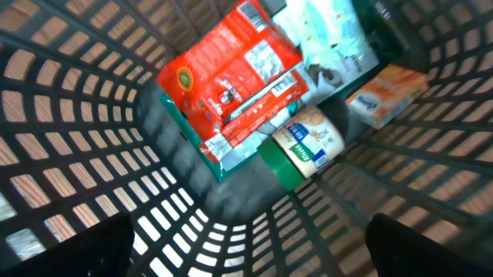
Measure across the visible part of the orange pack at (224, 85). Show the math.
Real size ≈ 15.4 cm
Opposite edges: (186, 116), (284, 37)
Size in pixels = √((284 − 186)² + (116 − 37)²) = 126 px
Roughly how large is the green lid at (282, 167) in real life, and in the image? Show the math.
Real size ≈ 6.2 cm
Opposite edges: (263, 142), (297, 186)
Size in pixels = √((297 − 263)² + (186 − 142)²) = 56 px
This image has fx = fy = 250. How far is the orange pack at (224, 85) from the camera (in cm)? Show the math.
Distance = focal length × real size / size in pixels = 250 × 15.4 / 126 = 30.6 cm
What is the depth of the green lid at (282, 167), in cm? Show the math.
Distance = focal length × real size / size in pixels = 250 × 6.2 / 56 = 27.7 cm
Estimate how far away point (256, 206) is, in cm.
33.4
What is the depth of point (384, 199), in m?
0.19
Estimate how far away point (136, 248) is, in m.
0.20
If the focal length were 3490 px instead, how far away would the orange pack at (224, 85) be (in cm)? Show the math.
Distance = focal length × real size / size in pixels = 3490 × 15.4 / 126 = 426.6 cm
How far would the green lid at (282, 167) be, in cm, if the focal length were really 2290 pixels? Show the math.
Distance = focal length × real size / size in pixels = 2290 × 6.2 / 56 = 253.5 cm
